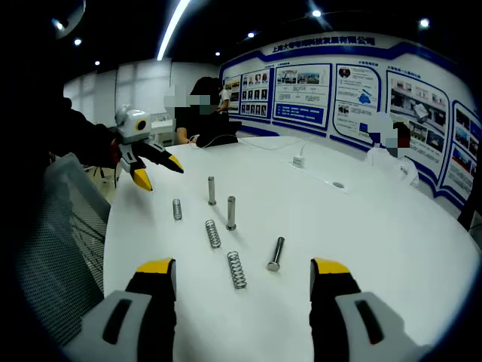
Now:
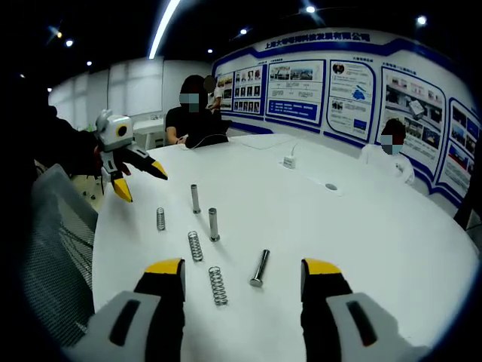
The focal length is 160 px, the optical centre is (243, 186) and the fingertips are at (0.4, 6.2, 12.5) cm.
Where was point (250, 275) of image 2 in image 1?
[267, 260]
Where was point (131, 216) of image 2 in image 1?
[146, 206]
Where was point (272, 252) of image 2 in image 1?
[286, 240]
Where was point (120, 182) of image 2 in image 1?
[141, 172]
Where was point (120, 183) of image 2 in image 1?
[141, 173]
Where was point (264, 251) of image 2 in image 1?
[279, 238]
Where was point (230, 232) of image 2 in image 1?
[246, 222]
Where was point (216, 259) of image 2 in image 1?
[234, 246]
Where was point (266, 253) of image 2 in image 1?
[282, 240]
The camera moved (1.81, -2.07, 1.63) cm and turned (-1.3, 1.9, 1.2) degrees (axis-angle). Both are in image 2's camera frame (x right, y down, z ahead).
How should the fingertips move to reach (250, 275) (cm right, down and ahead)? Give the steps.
Same point in image 1: (267, 260)
Lens distortion: too large to triangulate
Depth ≈ 18.6 cm
Right of the camera ≈ 0.9 cm
Down from the camera ≈ 11.6 cm
Offset = (right, down, depth) − fingertips = (0.9, 11.6, 18.6) − (0.4, 6.2, 12.5) = (0.5, 5.4, 6.1) cm
Between the fingers? no
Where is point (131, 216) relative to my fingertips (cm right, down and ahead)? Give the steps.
Same point in image 1: (146, 206)
Lens distortion: too large to triangulate
Depth ≈ 26.2 cm
Right of the camera ≈ -22.8 cm
Down from the camera ≈ 6.1 cm
Offset = (right, down, depth) − fingertips = (-22.8, 6.1, 26.2) − (0.4, 6.2, 12.5) = (-23.2, -0.1, 13.7) cm
Between the fingers? no
